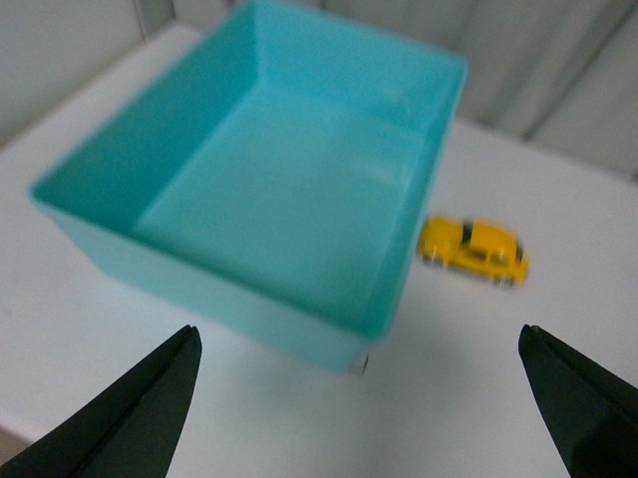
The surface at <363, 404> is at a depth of 301 millimetres.
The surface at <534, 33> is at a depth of 394 millimetres.
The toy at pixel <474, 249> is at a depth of 354 millimetres.
